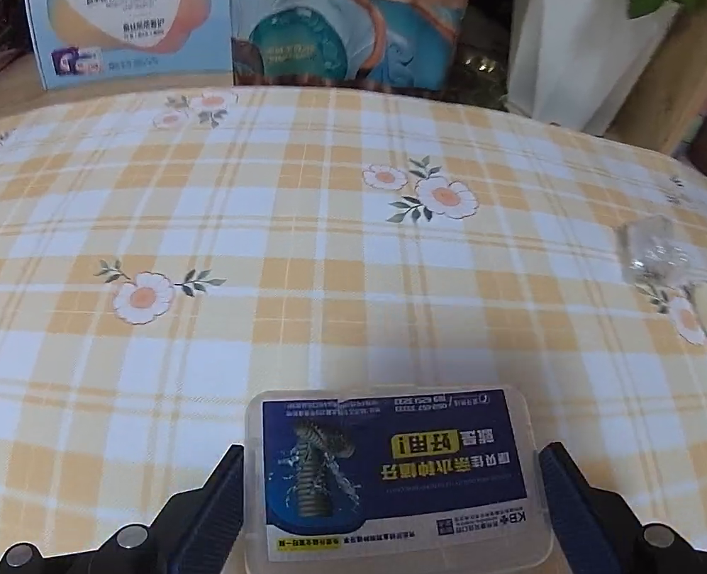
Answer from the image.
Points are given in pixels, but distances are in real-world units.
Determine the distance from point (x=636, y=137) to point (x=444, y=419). 46.2 centimetres
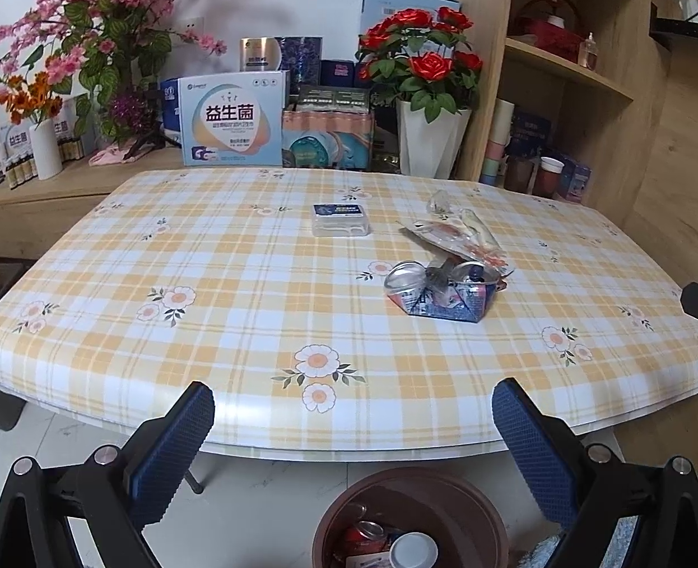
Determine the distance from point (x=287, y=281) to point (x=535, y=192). 74.6 centimetres
